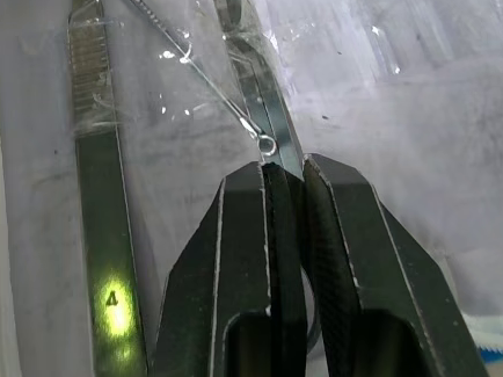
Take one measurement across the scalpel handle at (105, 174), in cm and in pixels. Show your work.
True span ≈ 1.1 cm
Opposite edges: (78, 177), (122, 173)
Apparent span = √((122 - 78)² + (177 - 173)²) = 44 px
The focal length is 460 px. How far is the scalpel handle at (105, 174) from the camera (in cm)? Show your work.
Distance from the camera = focal length · true span / apparent span = 460 · 1.1 / 44 = 11.5 cm
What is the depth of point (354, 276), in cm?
6.1
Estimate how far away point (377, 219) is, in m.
0.07
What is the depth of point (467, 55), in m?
0.13
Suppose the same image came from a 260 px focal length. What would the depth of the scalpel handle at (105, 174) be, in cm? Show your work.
Distance from the camera = focal length · true span / apparent span = 260 · 1.1 / 44 = 6.5 cm
